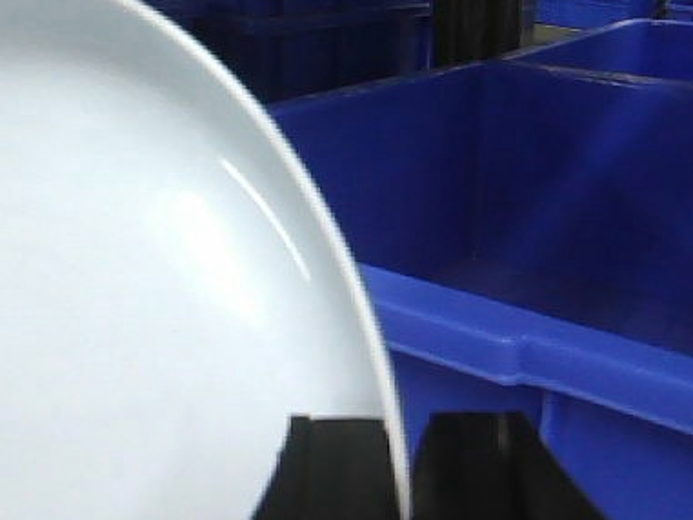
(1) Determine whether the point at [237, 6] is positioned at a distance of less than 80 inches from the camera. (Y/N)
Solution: Y
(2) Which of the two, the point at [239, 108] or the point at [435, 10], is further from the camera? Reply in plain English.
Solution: the point at [435, 10]
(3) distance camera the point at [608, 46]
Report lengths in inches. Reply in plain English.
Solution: Roughly 38.2 inches.
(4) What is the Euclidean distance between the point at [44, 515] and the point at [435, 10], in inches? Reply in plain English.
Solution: Approximately 32.5 inches.
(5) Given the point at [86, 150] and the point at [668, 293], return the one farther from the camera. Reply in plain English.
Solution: The point at [668, 293], by depth.
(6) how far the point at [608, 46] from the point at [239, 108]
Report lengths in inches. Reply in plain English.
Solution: Somewhere around 36.4 inches.
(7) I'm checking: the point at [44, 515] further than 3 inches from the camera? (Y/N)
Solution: Y
